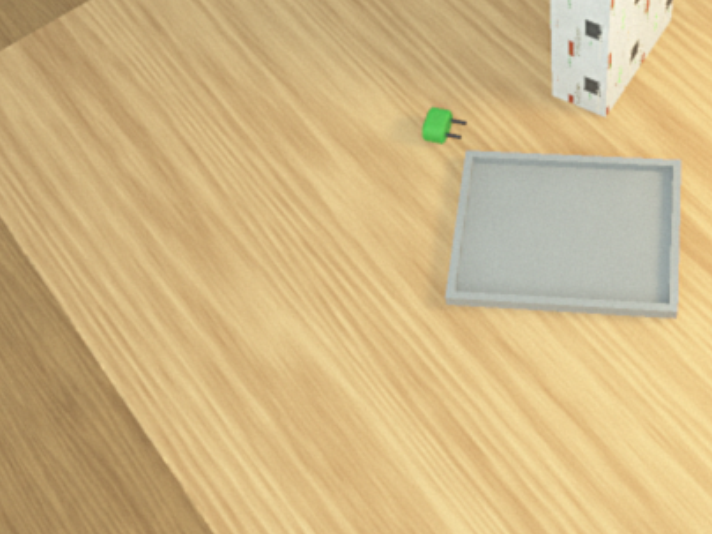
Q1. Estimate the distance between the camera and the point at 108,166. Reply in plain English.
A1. Roughly 120.3cm.

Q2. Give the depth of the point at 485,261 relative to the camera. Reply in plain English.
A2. Looks like 105.9cm.

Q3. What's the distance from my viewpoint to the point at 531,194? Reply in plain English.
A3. About 109.0cm from the camera.

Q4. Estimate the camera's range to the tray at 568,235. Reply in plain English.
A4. It's roughly 105.8cm from the lens.

